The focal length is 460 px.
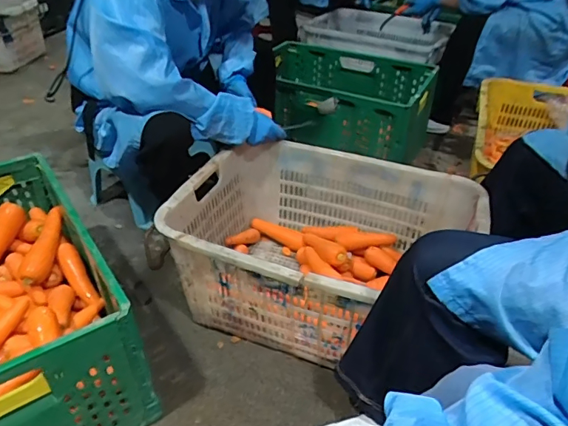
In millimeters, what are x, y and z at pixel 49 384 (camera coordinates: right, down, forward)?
(-338, 247, 665)

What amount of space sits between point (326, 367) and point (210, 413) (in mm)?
243

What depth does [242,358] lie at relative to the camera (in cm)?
95.9

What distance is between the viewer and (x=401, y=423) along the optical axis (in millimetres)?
325

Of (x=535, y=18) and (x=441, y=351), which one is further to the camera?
(x=535, y=18)

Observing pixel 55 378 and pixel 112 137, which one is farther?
pixel 112 137

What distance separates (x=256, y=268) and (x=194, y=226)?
0.918ft

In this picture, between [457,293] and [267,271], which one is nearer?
[457,293]

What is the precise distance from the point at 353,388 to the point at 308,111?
1.00m

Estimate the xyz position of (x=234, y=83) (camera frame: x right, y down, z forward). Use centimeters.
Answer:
(-13.2, -34.1, 121.8)

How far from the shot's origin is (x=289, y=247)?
1219 millimetres

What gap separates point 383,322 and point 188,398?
17.70 inches

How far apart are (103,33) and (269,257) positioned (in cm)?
63.4

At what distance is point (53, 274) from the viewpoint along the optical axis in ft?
3.23

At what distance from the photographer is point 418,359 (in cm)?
64.1

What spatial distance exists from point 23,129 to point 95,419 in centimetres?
147.4

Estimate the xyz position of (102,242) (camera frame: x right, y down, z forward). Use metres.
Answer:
(-0.501, 0.083, 1.273)

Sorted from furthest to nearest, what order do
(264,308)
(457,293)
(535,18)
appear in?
(535,18) > (264,308) > (457,293)

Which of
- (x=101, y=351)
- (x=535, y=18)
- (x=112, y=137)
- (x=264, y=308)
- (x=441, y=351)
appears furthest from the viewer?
(x=535, y=18)

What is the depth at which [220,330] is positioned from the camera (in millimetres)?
1009

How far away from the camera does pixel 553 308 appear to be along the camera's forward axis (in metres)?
0.53

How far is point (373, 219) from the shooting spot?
3.781 ft

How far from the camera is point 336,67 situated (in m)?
1.78
